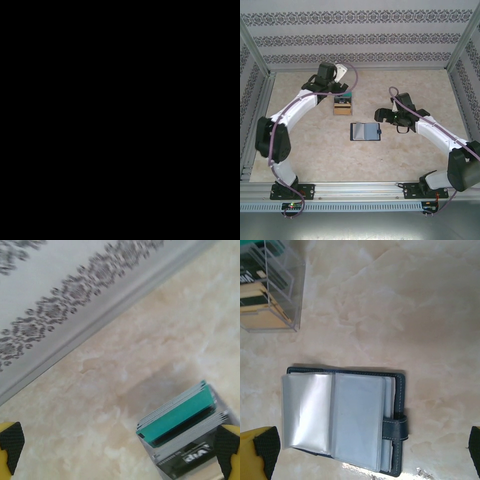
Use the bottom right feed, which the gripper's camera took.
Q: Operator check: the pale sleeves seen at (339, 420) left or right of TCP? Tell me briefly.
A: From what I can see, left.
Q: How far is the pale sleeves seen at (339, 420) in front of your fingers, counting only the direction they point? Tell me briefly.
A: Estimated 100 mm.
